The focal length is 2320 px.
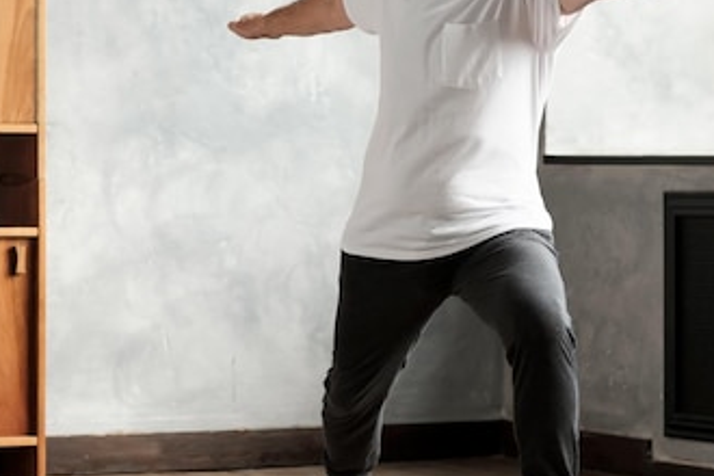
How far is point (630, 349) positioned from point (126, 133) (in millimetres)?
1489

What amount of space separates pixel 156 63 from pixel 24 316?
2.83ft

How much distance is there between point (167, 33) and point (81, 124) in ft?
1.15

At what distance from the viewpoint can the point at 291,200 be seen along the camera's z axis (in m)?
6.49

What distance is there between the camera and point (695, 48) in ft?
21.5

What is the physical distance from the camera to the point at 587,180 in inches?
255

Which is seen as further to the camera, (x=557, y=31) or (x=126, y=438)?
(x=126, y=438)

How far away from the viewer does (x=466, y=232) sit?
4543mm

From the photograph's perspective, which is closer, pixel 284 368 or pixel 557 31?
pixel 557 31

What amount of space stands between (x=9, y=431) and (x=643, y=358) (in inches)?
67.5

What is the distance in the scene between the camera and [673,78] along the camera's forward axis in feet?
21.6

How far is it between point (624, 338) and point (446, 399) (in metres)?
0.67

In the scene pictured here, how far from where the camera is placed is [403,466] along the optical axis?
21.5ft

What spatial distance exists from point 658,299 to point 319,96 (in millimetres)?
1125

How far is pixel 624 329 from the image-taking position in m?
6.34

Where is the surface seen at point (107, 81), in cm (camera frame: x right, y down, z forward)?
(-67, -42, 621)

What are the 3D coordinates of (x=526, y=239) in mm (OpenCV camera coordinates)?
(332, 2, 4525)

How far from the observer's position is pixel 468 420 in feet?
22.4

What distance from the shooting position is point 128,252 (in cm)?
626

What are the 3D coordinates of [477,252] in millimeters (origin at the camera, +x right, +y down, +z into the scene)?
(235, 28, 4536)

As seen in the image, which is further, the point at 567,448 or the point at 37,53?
the point at 37,53
